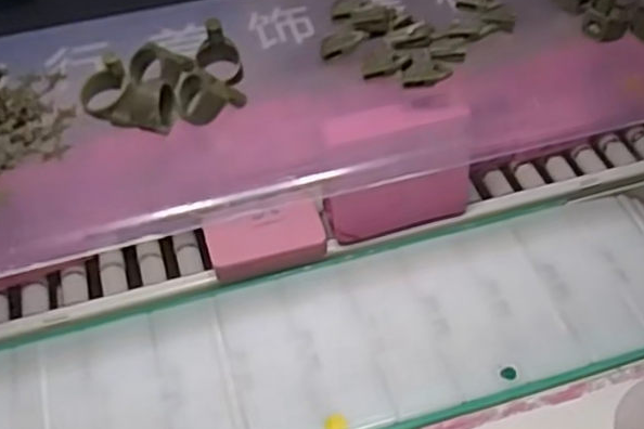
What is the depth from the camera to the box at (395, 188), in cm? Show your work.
Edge pixels: (405, 94), (405, 229)
Actual span parallel to the image plane ≈ 8.1 cm
Apparent span = 229 − 94 = 135 px
Focal length ≈ 760 px
Distance = focal length × actual span / apparent span = 760 × 8.1 / 135 = 45.6 cm
